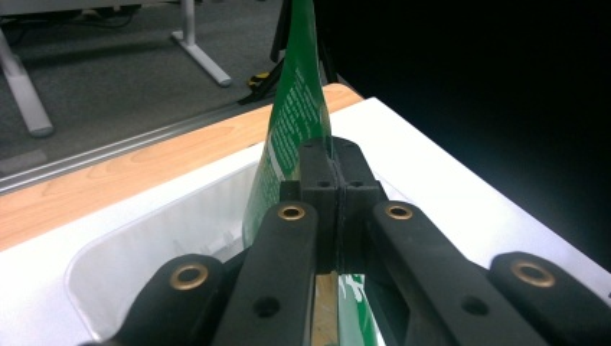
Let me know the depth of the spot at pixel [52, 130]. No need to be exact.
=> 1156mm
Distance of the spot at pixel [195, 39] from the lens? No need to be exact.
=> 1829mm
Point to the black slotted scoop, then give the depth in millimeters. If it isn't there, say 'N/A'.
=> N/A
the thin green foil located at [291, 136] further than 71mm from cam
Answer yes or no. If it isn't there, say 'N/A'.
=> Yes
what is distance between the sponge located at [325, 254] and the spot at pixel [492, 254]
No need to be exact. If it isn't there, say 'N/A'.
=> N/A
